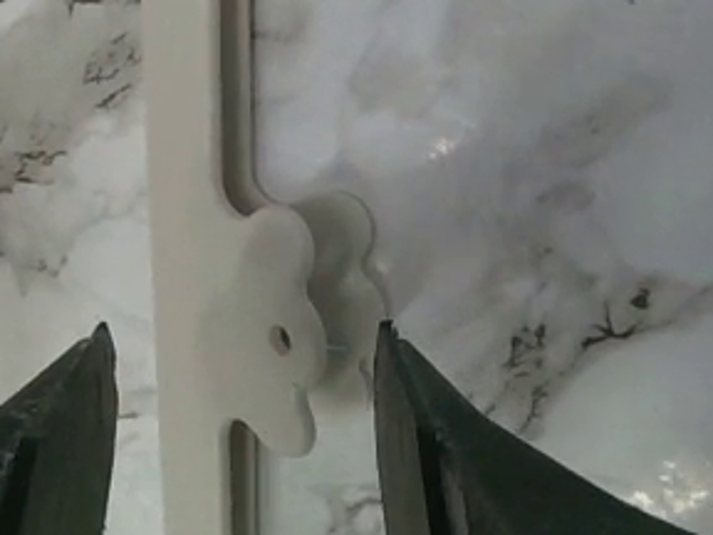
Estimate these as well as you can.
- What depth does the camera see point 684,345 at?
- Point 684,345 sits about 16.4 centimeters away.
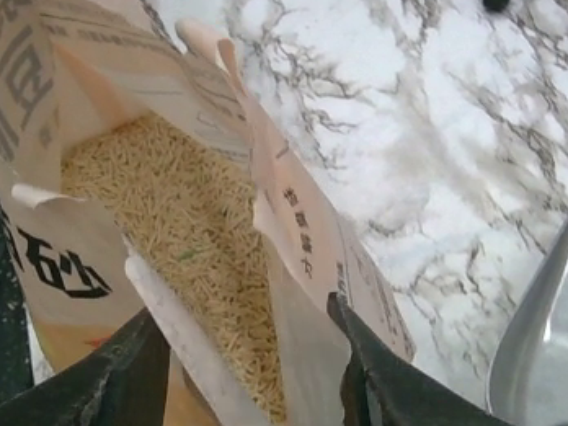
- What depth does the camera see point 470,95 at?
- Point 470,95 sits about 39.6 centimeters away.
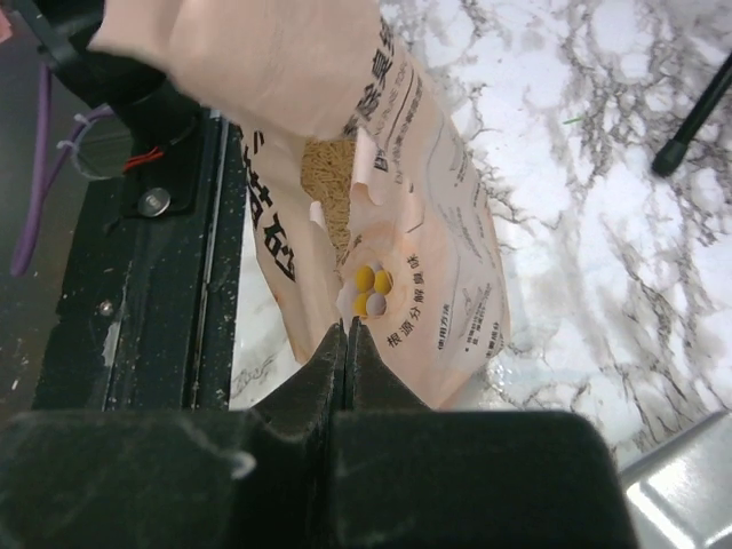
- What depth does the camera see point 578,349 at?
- Point 578,349 sits about 30.2 centimeters away.
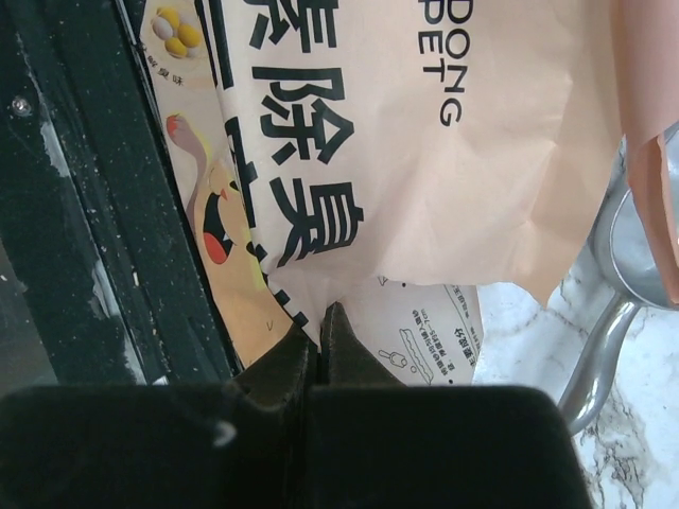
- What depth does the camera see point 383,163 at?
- Point 383,163 sits about 10.9 centimeters away.
